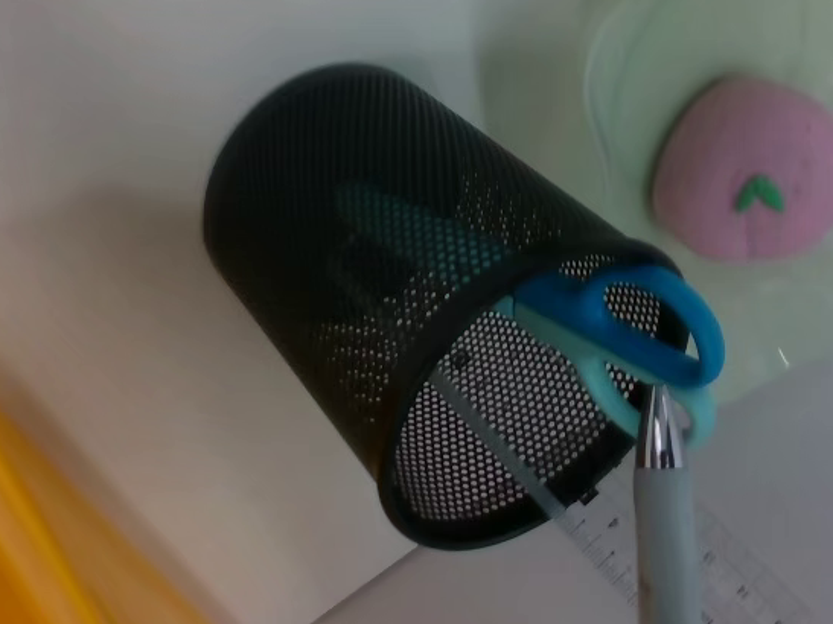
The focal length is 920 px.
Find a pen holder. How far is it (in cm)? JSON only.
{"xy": [361, 312], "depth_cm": 19.7}
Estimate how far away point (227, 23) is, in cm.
22.8
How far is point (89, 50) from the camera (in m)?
0.21
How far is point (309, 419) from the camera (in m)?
0.32
